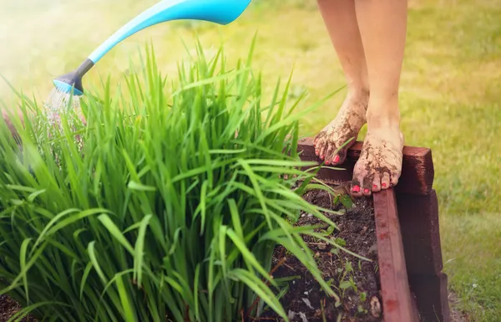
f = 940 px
Operator: Estimate depth: the wooden plank @ (x=408, y=176). I need it in feet.
Robot: 8.0 ft.
Operator: How far is the watering can sprinkler head @ (x=73, y=79) from me, looking through this camera (feet)?
Robot: 7.9 ft.
Operator: Is it the case that the surface at (x=235, y=5) is closer to the camera than the surface at (x=204, y=217)? Reply YES or NO.
Robot: NO.
Operator: Distance from camera to the surface at (x=372, y=259): does it exceed 20 ft? Reply YES or NO.
Robot: NO.
